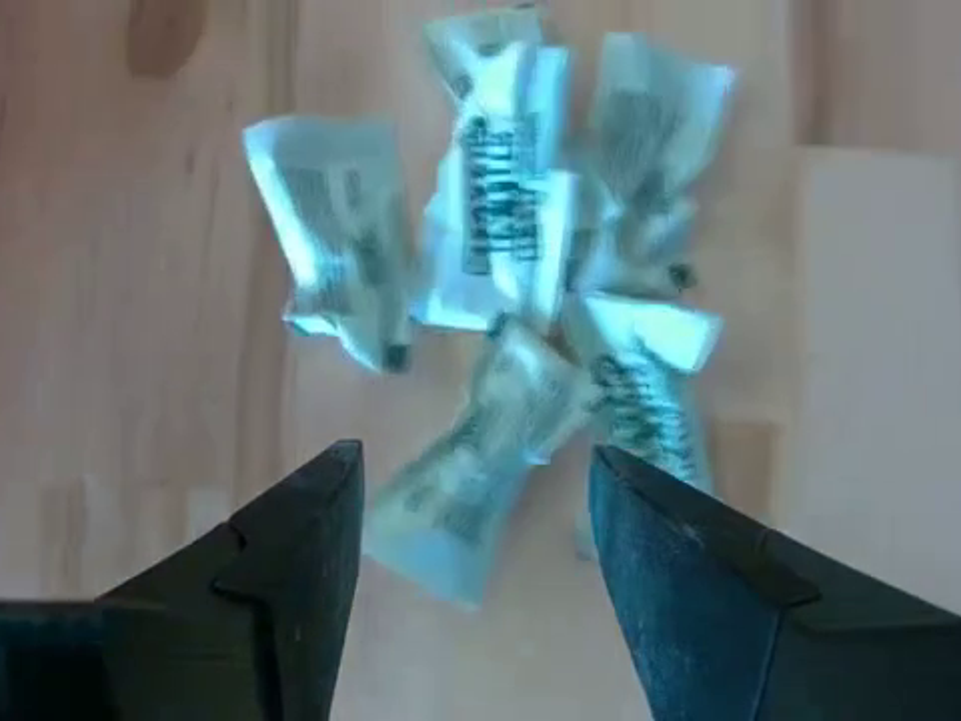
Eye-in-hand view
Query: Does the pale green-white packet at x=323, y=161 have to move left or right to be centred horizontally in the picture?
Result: right
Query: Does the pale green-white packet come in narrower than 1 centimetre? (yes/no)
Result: no
